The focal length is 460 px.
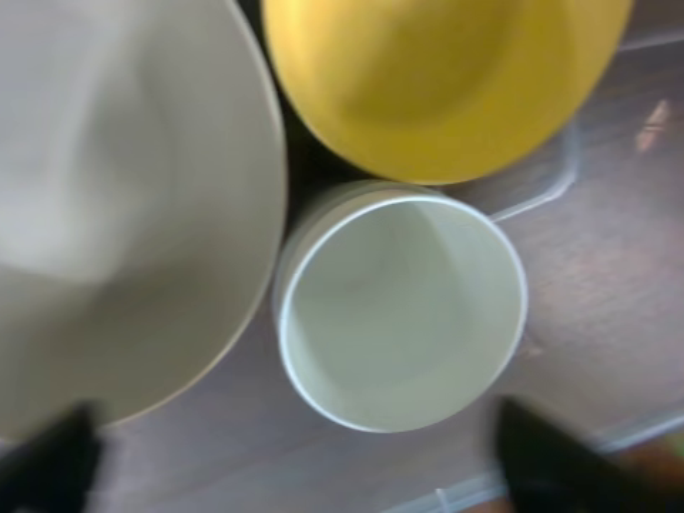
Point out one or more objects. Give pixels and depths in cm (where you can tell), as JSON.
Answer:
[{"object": "yellow bowl", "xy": [443, 71], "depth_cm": 19.6}, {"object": "cream bowl", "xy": [30, 214], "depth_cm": 18.3}, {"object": "cup", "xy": [399, 327]}]

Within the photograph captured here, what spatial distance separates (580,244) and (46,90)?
0.278 meters

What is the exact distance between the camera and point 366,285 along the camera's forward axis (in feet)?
0.745

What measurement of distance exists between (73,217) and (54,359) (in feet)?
0.202

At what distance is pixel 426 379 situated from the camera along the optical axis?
17.4cm

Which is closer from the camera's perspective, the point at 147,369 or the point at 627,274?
the point at 147,369

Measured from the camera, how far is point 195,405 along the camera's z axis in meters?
0.269

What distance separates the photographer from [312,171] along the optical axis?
221 millimetres

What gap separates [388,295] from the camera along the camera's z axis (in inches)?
8.53

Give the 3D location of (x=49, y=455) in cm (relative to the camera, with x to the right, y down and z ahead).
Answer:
(-4.5, 3.1, 6.7)

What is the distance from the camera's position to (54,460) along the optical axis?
68mm

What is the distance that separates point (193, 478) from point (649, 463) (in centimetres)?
32.9

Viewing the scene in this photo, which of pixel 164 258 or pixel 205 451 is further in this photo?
pixel 205 451

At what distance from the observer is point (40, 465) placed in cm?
6.5

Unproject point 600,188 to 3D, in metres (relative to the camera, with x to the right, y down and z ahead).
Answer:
(0.141, -0.037, 0.265)

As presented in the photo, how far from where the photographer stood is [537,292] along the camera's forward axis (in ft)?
0.928

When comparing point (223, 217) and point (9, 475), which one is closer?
point (9, 475)

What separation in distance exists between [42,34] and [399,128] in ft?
0.465
